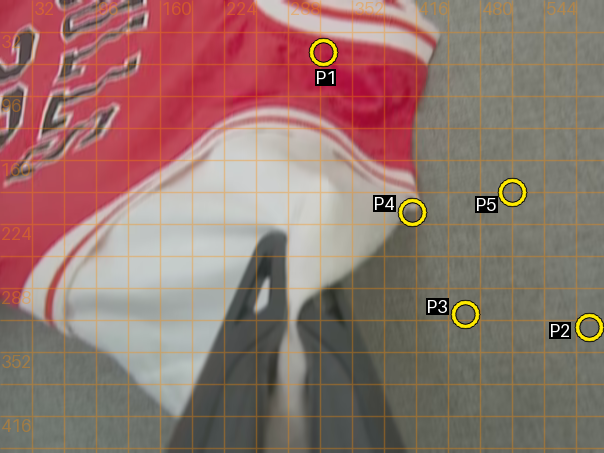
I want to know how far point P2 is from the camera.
About 154 mm.
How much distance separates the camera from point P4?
About 178 mm.
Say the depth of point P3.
About 165 mm.
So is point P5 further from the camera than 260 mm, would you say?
No.
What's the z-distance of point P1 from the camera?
About 194 mm.
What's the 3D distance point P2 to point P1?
About 136 mm.
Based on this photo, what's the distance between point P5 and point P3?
About 45 mm.
